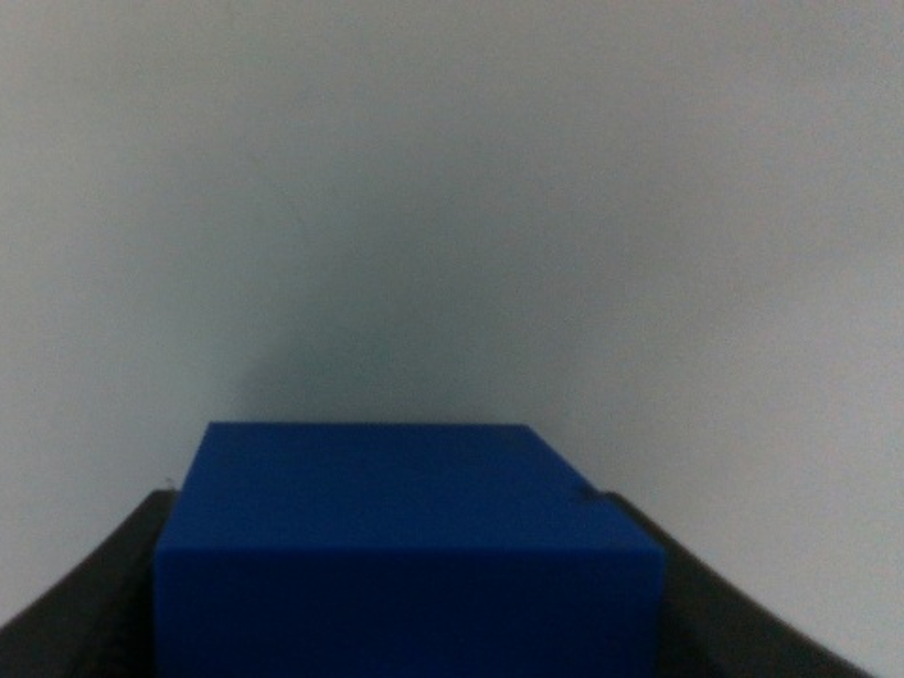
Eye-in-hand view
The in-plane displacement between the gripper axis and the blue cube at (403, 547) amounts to 0.1 in right and 0.6 in up.
